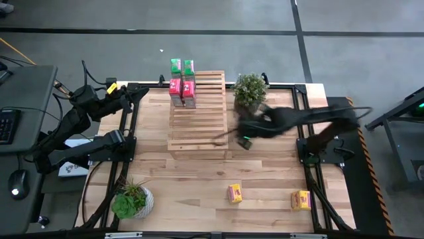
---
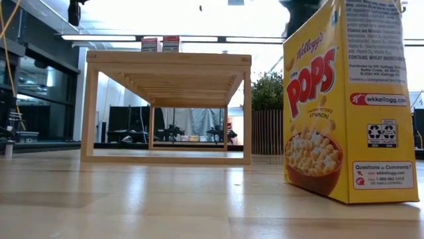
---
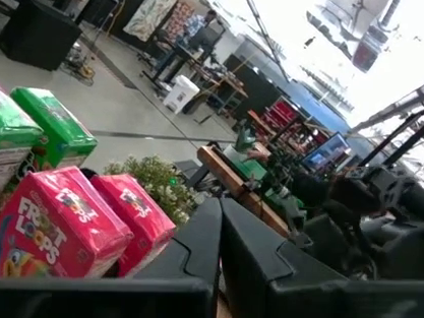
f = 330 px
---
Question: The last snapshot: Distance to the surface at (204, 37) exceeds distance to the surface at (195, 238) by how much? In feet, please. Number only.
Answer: 17

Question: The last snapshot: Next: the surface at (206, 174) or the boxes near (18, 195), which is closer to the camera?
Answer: boxes near (18, 195)

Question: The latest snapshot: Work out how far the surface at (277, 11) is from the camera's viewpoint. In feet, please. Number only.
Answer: 16

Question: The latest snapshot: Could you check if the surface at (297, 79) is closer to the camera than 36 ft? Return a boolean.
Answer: true

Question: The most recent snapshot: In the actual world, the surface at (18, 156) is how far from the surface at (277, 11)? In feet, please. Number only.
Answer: 18

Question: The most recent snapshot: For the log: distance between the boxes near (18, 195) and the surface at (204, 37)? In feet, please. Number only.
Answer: 18

